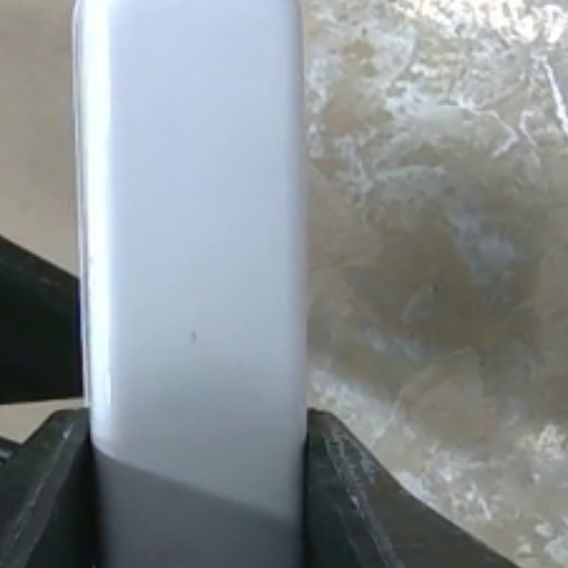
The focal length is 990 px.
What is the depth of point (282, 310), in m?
0.121
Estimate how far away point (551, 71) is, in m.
0.232
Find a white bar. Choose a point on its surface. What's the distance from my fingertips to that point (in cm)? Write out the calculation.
Where the fingertips would meet: pixel (199, 433), depth ≈ 14.9 cm
White bar: pixel (192, 49), depth ≈ 11.7 cm
Ahead = object depth - fingertip depth = 11.7 - 14.9 = -3.2 cm
Right of the fingertips ≈ -0.1 cm
Down from the fingertips ≈ -4.9 cm
Total distance = √(ahead² + right² + down²) = √((-3.2)² + (-0.1)² + (-4.9)²) = 5.9 cm
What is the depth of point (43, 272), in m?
0.186
